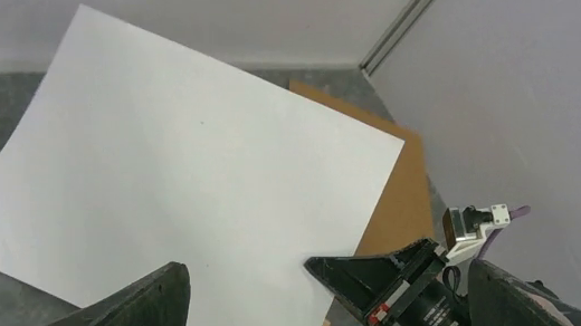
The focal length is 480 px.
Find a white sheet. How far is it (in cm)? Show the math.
Location: (172, 162)
Edge pixels: (19, 124), (308, 255)
Span in pixels = √((308 − 19)² + (255 − 124)²) = 317 px
Physical span ≈ 34.7 cm
Depth = focal length × physical span ÷ span in pixels = 480 × 34.7 ÷ 317 = 52.5 cm
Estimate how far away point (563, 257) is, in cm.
83.8
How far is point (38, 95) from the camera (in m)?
0.523
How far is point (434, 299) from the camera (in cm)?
43.4
